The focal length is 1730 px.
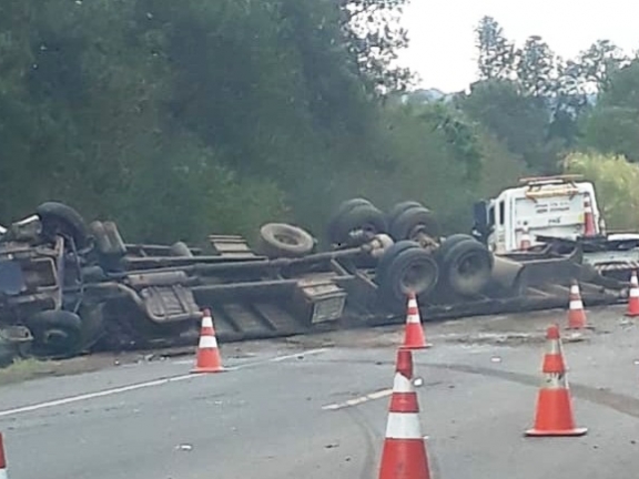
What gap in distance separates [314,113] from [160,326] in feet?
71.6

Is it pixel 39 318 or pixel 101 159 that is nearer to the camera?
pixel 39 318

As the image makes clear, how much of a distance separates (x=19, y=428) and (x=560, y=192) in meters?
19.6

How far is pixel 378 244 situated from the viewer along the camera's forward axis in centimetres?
2614

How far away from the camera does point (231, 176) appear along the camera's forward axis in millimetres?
38104

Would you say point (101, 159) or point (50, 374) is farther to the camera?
point (101, 159)

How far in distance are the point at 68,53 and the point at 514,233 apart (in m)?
8.75

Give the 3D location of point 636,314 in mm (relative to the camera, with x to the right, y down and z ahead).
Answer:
(4510, 1066, 24729)

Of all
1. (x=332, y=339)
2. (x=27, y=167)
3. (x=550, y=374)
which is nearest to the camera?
(x=550, y=374)

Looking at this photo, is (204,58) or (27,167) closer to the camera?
(27,167)

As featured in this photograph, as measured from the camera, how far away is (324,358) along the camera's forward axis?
19658mm

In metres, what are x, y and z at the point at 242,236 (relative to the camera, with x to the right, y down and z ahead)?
(-1.60, -0.06, 36.05)

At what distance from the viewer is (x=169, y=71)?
124 ft

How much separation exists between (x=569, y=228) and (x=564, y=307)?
4950mm

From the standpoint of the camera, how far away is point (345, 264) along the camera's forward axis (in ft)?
84.7

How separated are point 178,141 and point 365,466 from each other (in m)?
27.7

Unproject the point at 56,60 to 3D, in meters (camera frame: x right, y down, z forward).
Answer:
(-4.79, -3.25, 31.41)

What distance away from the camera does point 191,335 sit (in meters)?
23.0

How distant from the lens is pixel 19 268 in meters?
21.3

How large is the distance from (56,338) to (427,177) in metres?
28.7

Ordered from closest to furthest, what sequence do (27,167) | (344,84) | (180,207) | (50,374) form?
(50,374) → (27,167) → (180,207) → (344,84)

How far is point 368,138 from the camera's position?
46.3 metres

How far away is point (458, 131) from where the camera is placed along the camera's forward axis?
63.1 metres
